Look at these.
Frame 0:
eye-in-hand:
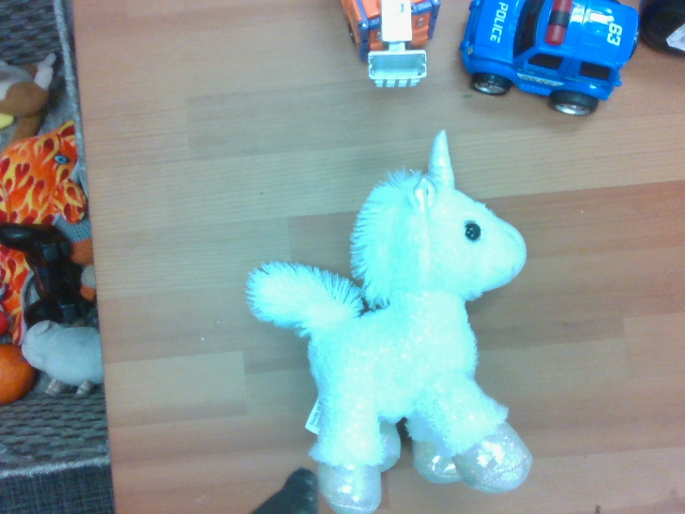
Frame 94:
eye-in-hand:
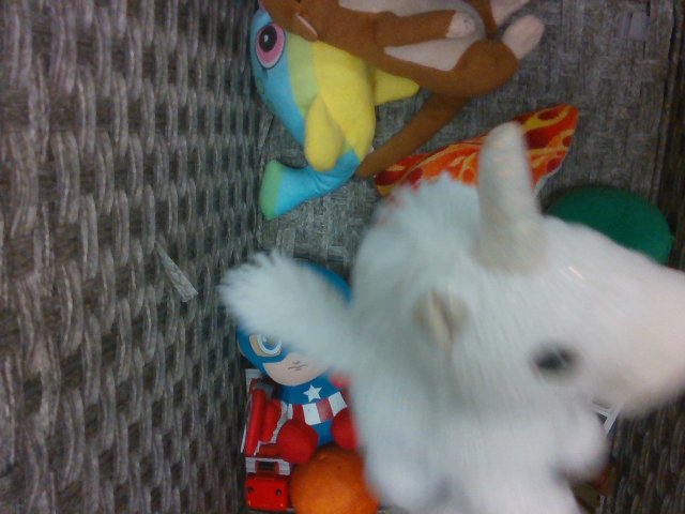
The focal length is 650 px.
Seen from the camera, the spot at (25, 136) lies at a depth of 27.2 cm.
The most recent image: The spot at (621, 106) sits 50.5 cm from the camera.
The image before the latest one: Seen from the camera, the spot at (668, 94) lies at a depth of 45.9 cm.
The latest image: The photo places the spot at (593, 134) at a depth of 51.2 cm.
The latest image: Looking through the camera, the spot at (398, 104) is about 52.6 cm away.
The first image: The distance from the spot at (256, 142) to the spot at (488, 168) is 16.5 cm.
